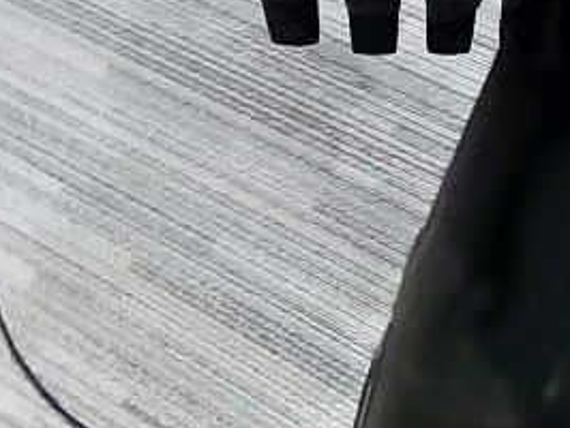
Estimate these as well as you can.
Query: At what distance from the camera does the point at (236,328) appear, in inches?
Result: Looks like 25.1 in.
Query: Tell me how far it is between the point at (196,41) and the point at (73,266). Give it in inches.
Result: Best guess: 10.0 in.
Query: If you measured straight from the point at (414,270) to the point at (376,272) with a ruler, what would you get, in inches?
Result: Approximately 19.8 in.
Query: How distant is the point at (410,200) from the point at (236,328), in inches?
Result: That's roughly 8.0 in.
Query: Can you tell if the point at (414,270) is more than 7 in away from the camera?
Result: nope
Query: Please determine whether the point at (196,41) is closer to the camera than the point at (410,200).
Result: nope
